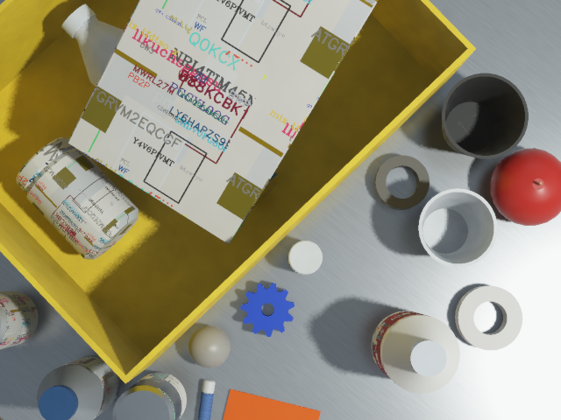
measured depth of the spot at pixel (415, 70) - 109.2 cm
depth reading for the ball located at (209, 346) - 104.0 cm
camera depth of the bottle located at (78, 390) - 93.0 cm
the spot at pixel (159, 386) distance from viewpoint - 96.4 cm
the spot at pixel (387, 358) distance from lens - 96.2 cm
